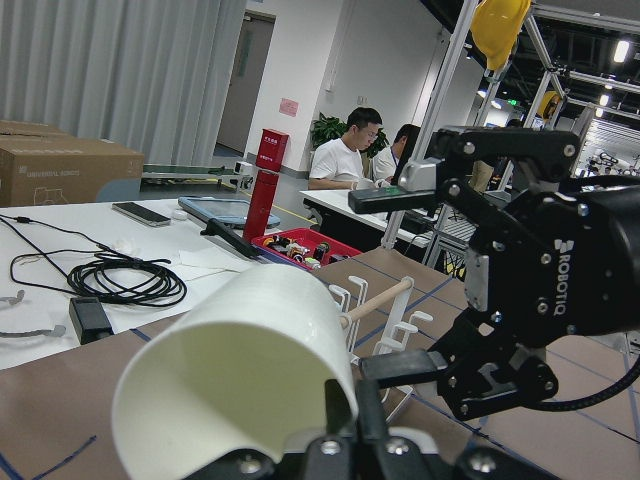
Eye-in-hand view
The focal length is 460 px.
Prompt: Note to self: check how much farther the surface at (532, 401) is from the camera than the surface at (477, 159).
A. 4.1 cm
B. 19.2 cm
C. 8.9 cm
Response: A. 4.1 cm

Prompt: In this picture, how far from the camera is the surface at (426, 177)?
A. 11.0 cm
B. 37.2 cm
C. 20.2 cm
Response: C. 20.2 cm

Prompt: how far is the surface at (477, 159) from the surface at (532, 401) in real life
A. 13.1 cm
B. 6.4 cm
Response: A. 13.1 cm

Prompt: What's the camera depth reading for the surface at (279, 227)?
A. 305.3 cm
B. 156.0 cm
Response: B. 156.0 cm

Prompt: Find how much deeper the surface at (587, 376) is than the surface at (577, 187) in this image.
A. 76.7 cm
B. 46.6 cm
Response: A. 76.7 cm

Prompt: What's the depth to the surface at (251, 252)?
A. 127.9 cm
B. 198.4 cm
Response: A. 127.9 cm

Prompt: From the surface at (426, 177), how far is the surface at (577, 187)?
A. 18.1 cm
B. 8.9 cm
Response: B. 8.9 cm

Prompt: Determine the distance from the surface at (587, 376) to the surface at (279, 227).
A. 172.9 cm
B. 54.6 cm
C. 97.2 cm
Response: C. 97.2 cm

